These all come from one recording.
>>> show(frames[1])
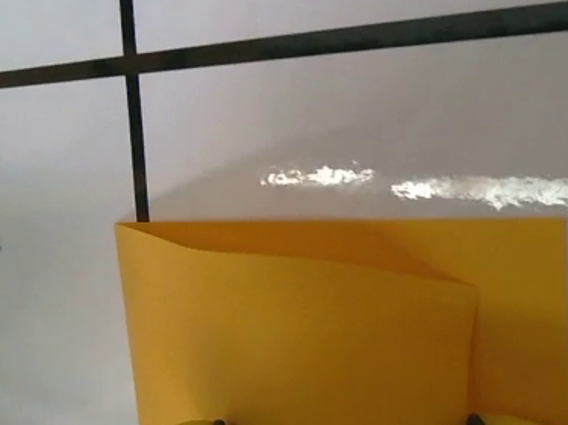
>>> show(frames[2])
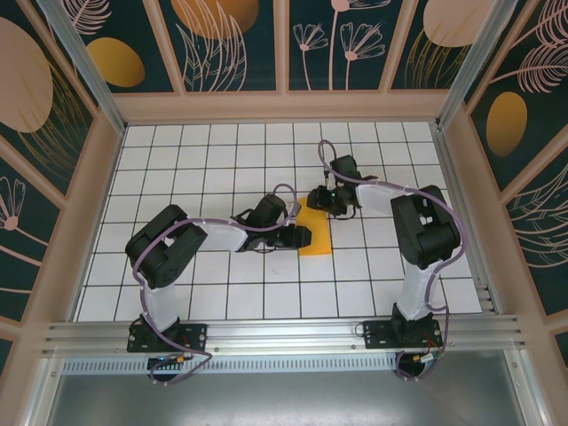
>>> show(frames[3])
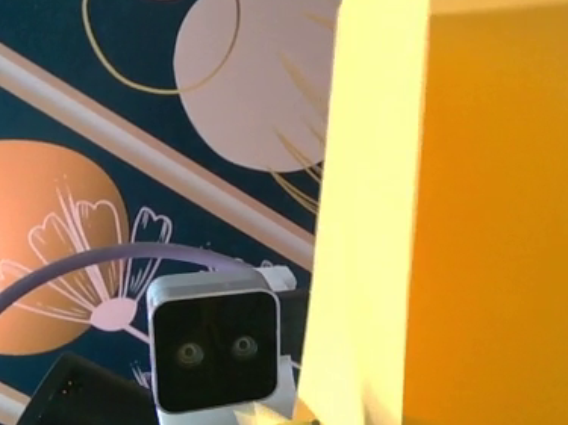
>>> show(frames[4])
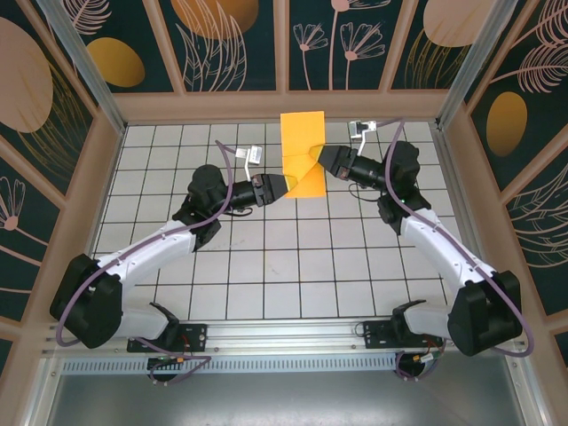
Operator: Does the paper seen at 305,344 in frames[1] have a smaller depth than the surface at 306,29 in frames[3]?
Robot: Yes.
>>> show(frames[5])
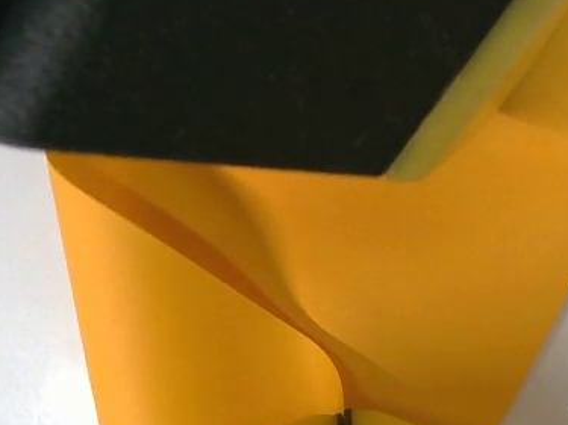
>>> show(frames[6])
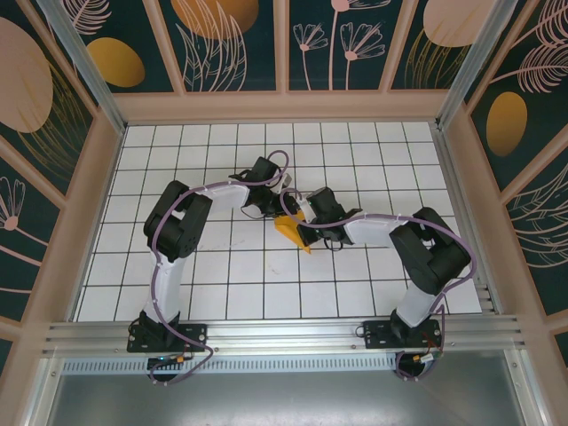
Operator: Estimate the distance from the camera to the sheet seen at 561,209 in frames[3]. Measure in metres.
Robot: 0.111
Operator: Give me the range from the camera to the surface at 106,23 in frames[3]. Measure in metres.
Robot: 0.748
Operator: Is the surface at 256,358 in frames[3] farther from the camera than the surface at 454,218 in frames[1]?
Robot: Yes.
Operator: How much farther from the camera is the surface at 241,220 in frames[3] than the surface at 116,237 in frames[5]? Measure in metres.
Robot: 0.664
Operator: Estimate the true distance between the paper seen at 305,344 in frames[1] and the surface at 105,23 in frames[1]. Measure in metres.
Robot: 0.079
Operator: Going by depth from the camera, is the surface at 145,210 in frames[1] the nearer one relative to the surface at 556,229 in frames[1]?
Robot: No.
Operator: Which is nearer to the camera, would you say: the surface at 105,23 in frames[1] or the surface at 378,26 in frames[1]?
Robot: surface at 378,26 in frames[1]
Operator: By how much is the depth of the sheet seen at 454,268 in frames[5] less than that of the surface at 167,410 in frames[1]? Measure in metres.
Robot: 0.028
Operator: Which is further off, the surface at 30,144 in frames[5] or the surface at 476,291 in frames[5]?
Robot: surface at 476,291 in frames[5]
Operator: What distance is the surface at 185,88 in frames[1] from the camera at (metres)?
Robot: 0.119
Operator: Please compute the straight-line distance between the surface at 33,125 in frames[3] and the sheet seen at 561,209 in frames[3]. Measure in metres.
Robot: 0.731
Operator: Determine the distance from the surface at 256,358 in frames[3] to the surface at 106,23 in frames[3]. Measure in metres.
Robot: 0.640
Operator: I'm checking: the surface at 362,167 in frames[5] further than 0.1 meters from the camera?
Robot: No.
